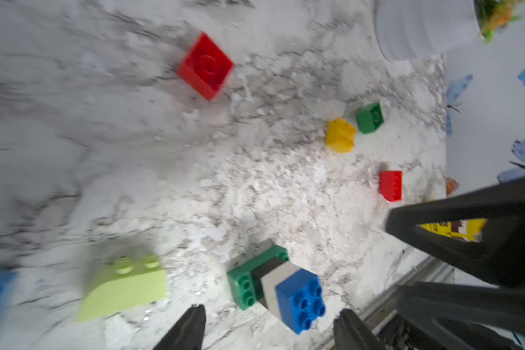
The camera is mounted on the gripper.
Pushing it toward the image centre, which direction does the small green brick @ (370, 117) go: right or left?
left

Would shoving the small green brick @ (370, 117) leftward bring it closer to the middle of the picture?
yes

